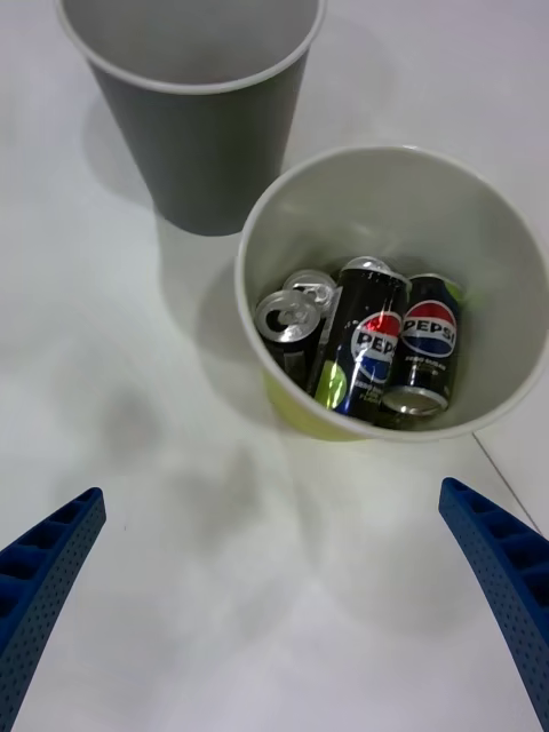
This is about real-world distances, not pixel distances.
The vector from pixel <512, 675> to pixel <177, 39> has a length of 71.1 cm.
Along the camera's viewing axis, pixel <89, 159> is 56.7 cm out.
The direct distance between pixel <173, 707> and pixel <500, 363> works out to 40.7 cm.
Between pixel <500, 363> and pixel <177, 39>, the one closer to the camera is pixel <500, 363>.
